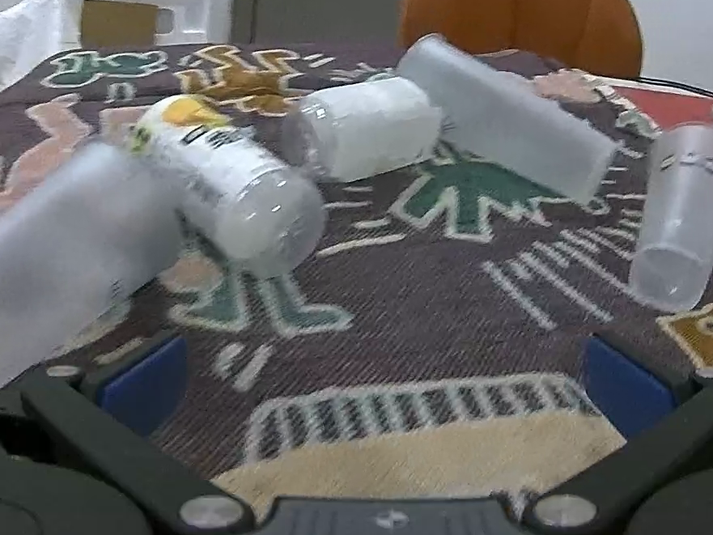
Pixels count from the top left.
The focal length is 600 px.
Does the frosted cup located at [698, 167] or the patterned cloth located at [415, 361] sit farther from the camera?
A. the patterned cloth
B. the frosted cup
B.
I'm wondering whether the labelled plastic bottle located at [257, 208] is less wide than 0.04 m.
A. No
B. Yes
A.
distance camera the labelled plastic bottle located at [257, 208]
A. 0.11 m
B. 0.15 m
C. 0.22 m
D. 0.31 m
D.
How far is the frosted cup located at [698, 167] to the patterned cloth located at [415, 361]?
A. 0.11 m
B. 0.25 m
B.
